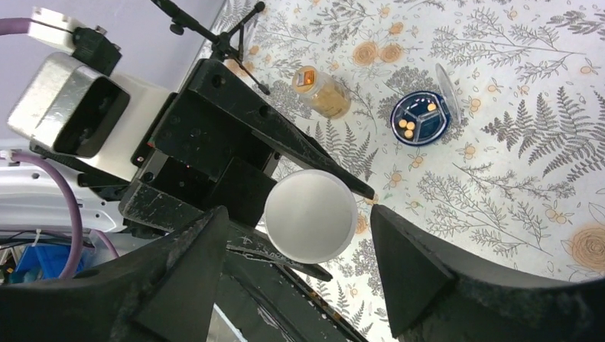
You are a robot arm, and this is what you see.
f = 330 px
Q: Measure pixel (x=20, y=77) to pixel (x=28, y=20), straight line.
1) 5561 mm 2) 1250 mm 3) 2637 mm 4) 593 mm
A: 4
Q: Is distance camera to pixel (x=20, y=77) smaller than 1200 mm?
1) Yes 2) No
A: 1
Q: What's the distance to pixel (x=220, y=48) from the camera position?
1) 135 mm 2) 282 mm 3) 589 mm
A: 3
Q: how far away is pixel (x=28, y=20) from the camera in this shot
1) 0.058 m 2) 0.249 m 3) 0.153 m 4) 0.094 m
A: 3
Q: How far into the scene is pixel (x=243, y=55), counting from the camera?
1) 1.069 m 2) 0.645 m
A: 2
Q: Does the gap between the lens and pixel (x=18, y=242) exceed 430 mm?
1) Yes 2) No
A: 1
